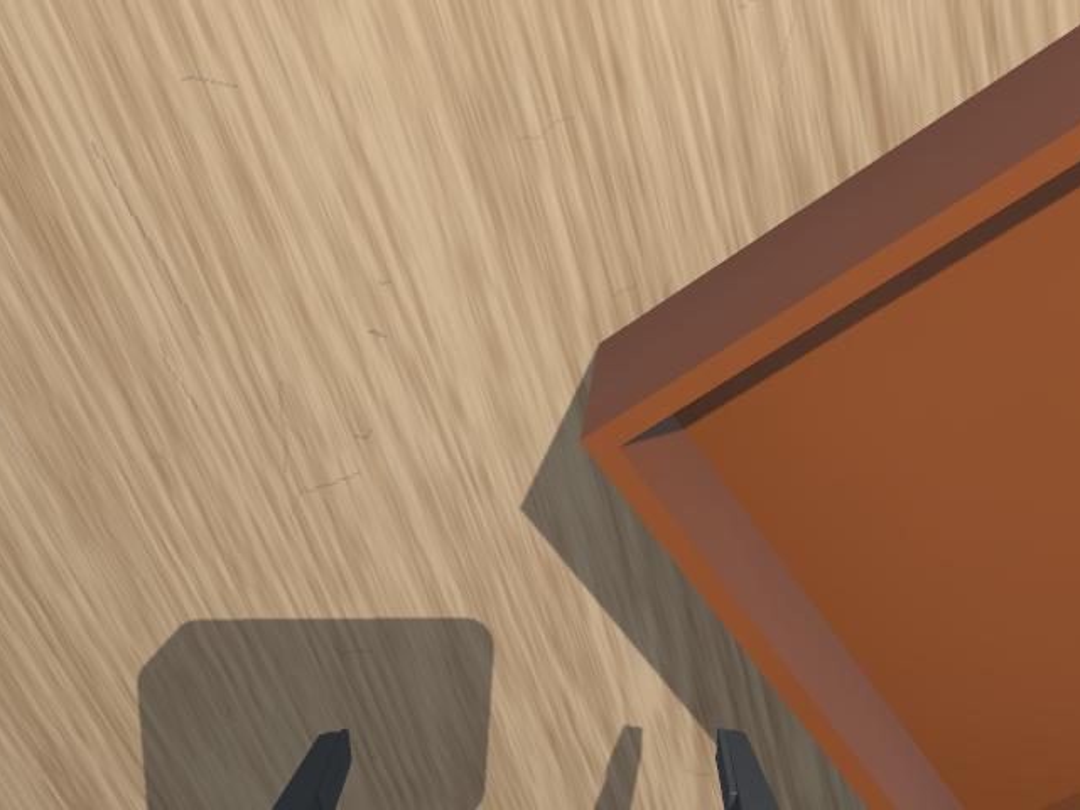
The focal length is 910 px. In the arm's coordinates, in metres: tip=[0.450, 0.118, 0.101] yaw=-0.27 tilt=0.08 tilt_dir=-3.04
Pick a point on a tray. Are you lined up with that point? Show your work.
Tray: at (1023, 432)
Spot straight below the gripper: (564, 572)
Error right in the image ≈ 0.094 m
Error up in the image ≈ 0.039 m
Image right, in the arm's axes = (cos(yaw), sin(yaw)) = (cos(-0.27), sin(-0.27)) = (0.964, -0.267)
Image up, in the arm's axes = (-sin(yaw), cos(yaw)) = (0.267, 0.964)
Move = error right × image right + error up × image up = 0.094 × (0.964, -0.267) + 0.039 × (0.267, 0.964) = (0.101, 0.012) m
Target = tip + move = (0.450, 0.118) + (0.101, 0.012) = (0.551, 0.130) m
Length of the move = √(0.101² + 0.012²) = 0.102 m
Lined up (within 0.02 m)? 0.102 ≥ 0.02, so no
